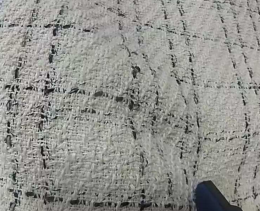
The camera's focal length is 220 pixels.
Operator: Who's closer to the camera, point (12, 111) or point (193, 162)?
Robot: Point (12, 111).
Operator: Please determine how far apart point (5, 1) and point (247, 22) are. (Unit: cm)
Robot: Approximately 16.7 cm.
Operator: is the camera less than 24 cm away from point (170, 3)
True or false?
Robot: True.
